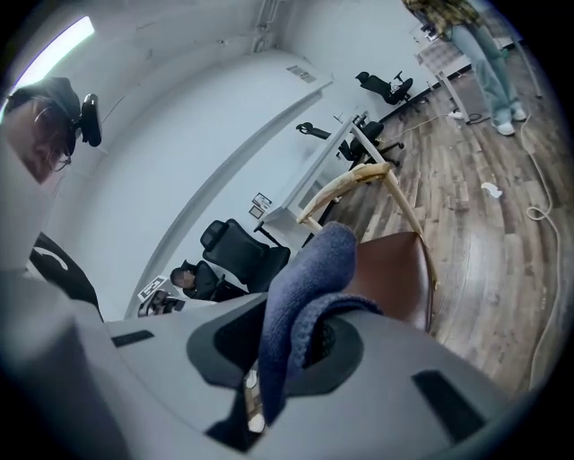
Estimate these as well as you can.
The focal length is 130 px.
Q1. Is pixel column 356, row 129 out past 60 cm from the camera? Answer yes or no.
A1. yes

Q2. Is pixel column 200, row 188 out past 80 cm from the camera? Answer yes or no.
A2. yes

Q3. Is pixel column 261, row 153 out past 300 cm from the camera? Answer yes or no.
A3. no

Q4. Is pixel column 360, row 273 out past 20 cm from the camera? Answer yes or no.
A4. yes

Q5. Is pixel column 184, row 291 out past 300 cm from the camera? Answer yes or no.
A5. no

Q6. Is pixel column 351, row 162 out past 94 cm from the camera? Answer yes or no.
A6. yes

